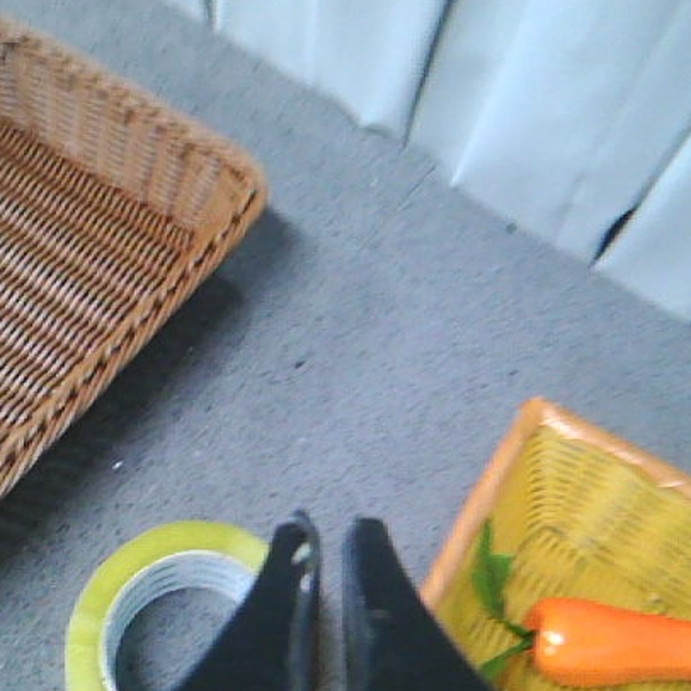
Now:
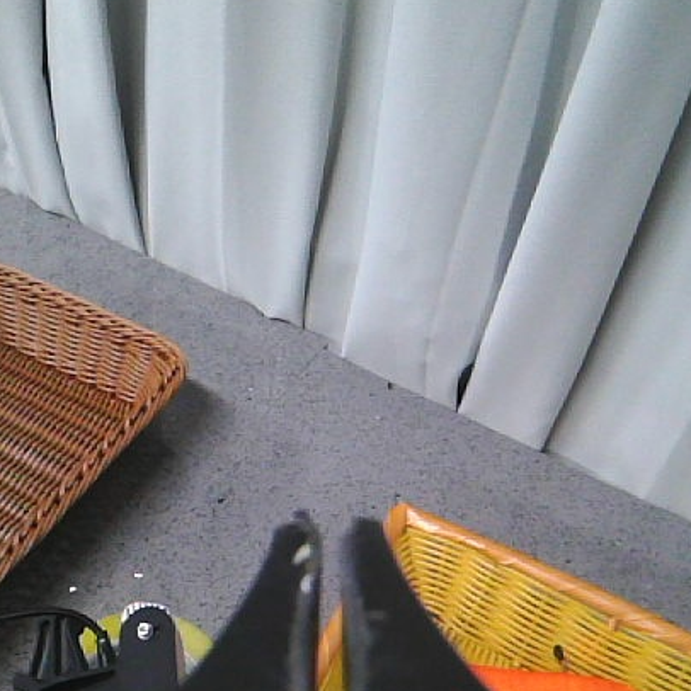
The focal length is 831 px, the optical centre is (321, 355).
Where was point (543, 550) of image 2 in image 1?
[688, 453]
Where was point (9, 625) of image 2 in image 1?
[42, 505]
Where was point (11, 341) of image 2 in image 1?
[41, 137]
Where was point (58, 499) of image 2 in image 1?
[104, 362]
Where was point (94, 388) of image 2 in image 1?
[145, 209]
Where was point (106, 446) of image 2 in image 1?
[164, 294]
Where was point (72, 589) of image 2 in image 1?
[118, 465]
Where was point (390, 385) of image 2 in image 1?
[512, 227]
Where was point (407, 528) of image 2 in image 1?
[540, 430]
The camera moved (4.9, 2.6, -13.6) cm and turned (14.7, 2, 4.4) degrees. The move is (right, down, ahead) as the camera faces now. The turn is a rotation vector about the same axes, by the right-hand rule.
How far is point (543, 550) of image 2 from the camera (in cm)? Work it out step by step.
Same point in image 1: (688, 453)
Lens distortion: small
With the camera's turn undone = (688, 453) rotated by (-14.7, -2, -4.4) degrees = (690, 648)
Shift in x = 690 - 543 = 147 px
Pixels from centre = 690 - 321 = 369 px
Depth = (focal length * move right - pixels from centre * move ahead) / shift = (831 * 4.9 - 369 * (-13.6)) / 147 = (4071.9 - (-5018.4)) / 147 = 9090.3 / 147 = 61.8 cm
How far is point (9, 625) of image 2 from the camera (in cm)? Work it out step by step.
Same point in image 1: (42, 505)
Lens distortion: small
With the camera's turn undone = (42, 505) rotated by (-14.7, -2, -4.4) degrees = (5, 770)
Shift in y = 770 - 625 = 145 px
Pixels from centre = 770 - 355 = 415 px
Depth = (focal length * move down - pixels from centre * move ahead) / shift = (831 * 2.6 - 415 * (-13.6)) / 145 = (2160.6 - (-5644)) / 145 = 7804.6 / 145 = 53.8 cm
